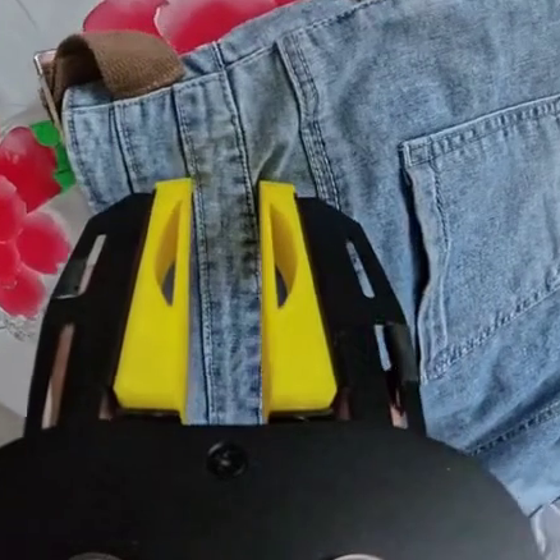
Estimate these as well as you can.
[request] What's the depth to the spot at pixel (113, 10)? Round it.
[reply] 15 cm.
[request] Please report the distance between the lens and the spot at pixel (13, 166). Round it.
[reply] 18 cm.
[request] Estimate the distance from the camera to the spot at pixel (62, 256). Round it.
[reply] 21 cm.
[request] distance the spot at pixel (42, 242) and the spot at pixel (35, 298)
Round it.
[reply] 4 cm.
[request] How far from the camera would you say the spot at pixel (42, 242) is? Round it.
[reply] 20 cm.
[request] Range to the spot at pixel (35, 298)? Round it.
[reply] 22 cm.
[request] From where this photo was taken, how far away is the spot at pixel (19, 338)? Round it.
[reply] 23 cm.
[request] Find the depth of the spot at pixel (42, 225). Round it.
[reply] 20 cm.
